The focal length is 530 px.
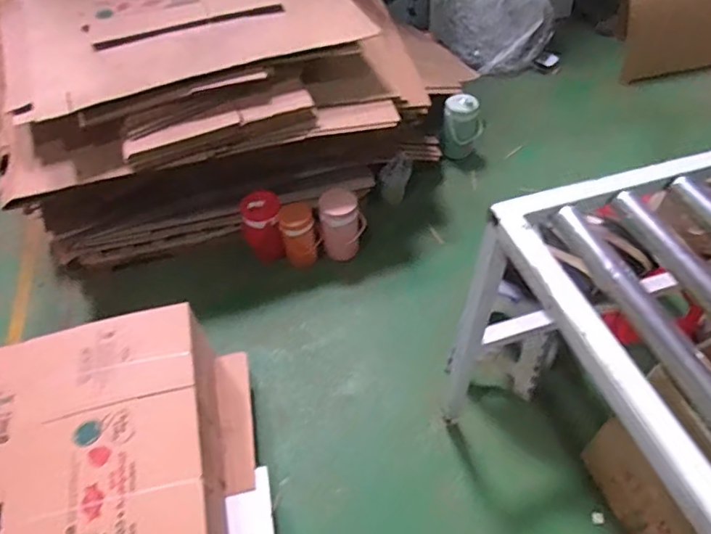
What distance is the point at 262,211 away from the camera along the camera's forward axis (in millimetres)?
1808

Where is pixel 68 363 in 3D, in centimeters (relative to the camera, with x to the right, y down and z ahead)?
(-70.9, 23.9, 129.7)

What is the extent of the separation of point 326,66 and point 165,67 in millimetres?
518

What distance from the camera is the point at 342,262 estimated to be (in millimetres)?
1896

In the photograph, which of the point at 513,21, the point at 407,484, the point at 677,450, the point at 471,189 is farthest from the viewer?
the point at 513,21

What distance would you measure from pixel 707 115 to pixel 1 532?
2873 millimetres

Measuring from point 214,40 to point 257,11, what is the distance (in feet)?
0.618

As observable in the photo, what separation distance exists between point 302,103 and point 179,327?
78.7cm

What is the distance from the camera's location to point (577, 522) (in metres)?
1.367

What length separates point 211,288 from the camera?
1934mm

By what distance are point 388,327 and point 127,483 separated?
85.3 centimetres

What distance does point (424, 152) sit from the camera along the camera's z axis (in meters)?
2.156

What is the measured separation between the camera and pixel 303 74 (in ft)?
5.307

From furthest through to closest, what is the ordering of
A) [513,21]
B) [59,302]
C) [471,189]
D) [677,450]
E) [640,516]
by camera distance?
[513,21]
[471,189]
[59,302]
[640,516]
[677,450]

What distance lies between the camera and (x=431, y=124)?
6.988ft

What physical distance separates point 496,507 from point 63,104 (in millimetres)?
1694

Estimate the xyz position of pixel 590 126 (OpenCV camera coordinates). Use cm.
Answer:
(103.5, -61.7, 230.9)

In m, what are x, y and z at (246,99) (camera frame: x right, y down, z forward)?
(-0.331, -0.508, 1.594)

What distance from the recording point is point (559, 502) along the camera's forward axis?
55.09 inches

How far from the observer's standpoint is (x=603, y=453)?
133.2 centimetres

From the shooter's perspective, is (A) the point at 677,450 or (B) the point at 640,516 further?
(B) the point at 640,516

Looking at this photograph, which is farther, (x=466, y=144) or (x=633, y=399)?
(x=466, y=144)

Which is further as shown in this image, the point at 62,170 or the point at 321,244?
the point at 321,244
